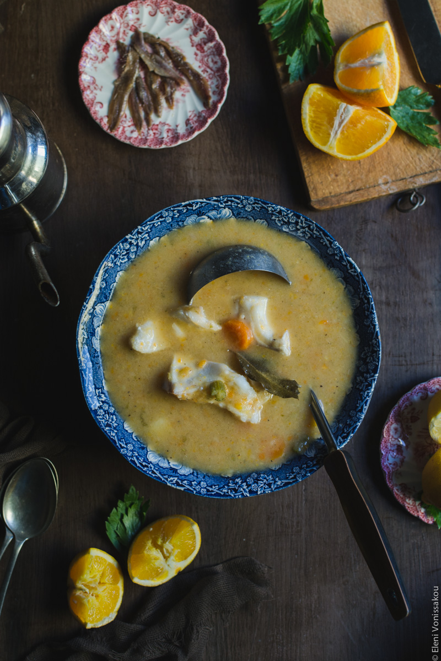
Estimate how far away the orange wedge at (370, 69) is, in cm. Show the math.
Edges: (380, 21), (380, 107)
True size ≈ 8.1 cm
Apparent size = 107 − 21 = 86 px
Focal length ≈ 970 px
Depth = focal length × true size / apparent size = 970 × 8.1 / 86 = 91.4 cm
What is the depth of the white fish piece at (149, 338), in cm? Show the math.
Edges: (130, 343), (167, 343)
True size ≈ 3.3 cm
Apparent size = 167 − 130 = 37 px
Depth = focal length × true size / apparent size = 970 × 3.3 / 37 = 86.5 cm
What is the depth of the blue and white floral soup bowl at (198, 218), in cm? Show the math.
Edges: (76, 341), (380, 341)
True size ≈ 27.4 cm
Apparent size = 380 − 76 = 304 px
Depth = focal length × true size / apparent size = 970 × 27.4 / 304 = 87.4 cm
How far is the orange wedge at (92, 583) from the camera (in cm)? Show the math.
Edges: (93, 548), (93, 627)
True size ≈ 7.4 cm
Apparent size = 627 − 548 = 79 px
Depth = focal length × true size / apparent size = 970 × 7.4 / 79 = 90.9 cm
